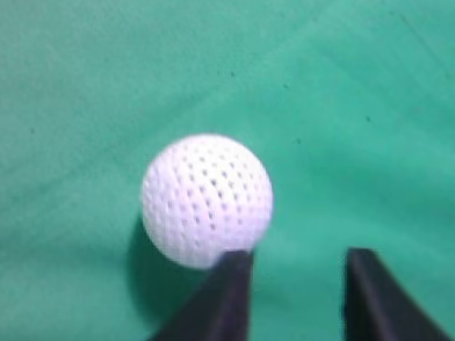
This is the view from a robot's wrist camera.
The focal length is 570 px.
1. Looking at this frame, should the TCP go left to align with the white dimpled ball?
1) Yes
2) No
1
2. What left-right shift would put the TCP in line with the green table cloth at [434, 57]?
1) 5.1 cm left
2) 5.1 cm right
2
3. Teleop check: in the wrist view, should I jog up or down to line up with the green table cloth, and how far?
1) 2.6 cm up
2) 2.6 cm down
1
